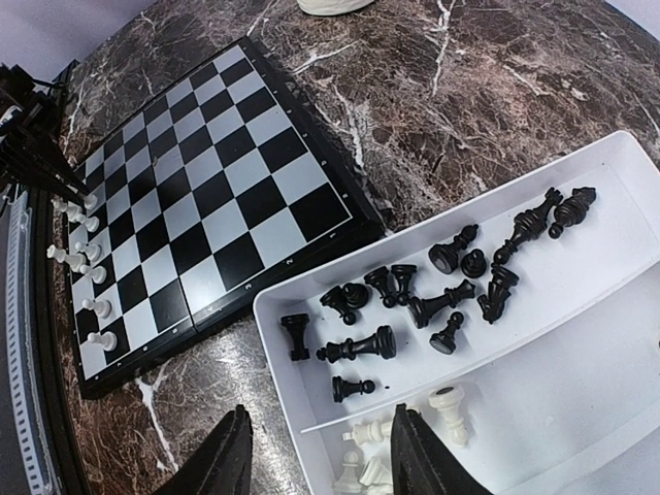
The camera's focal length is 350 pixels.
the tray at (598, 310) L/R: right
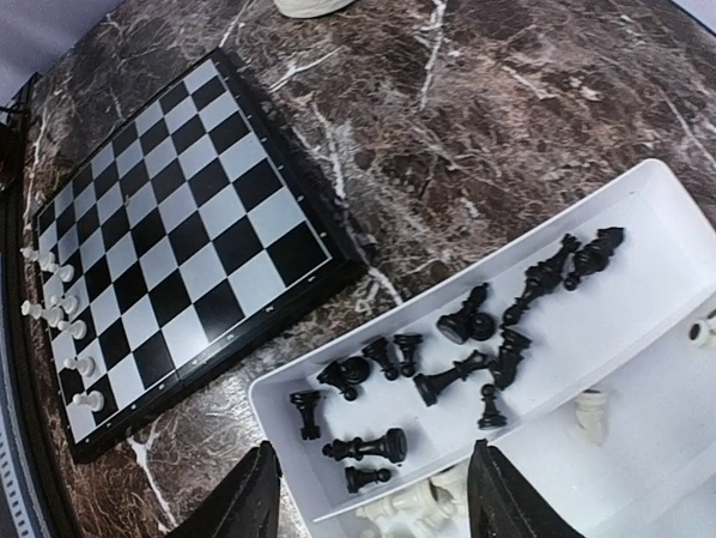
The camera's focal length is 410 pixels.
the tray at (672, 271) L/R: right
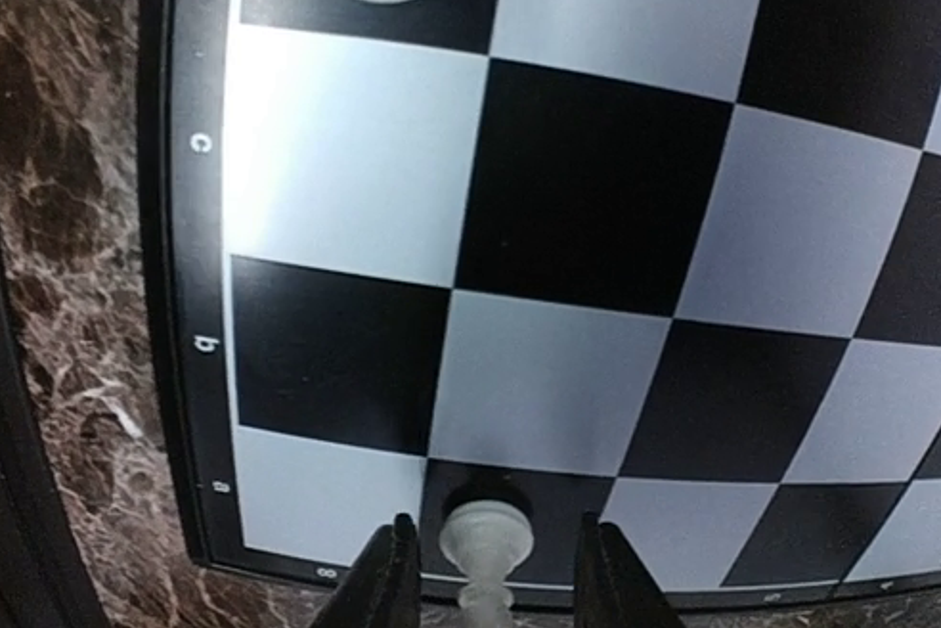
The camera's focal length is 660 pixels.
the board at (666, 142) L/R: right
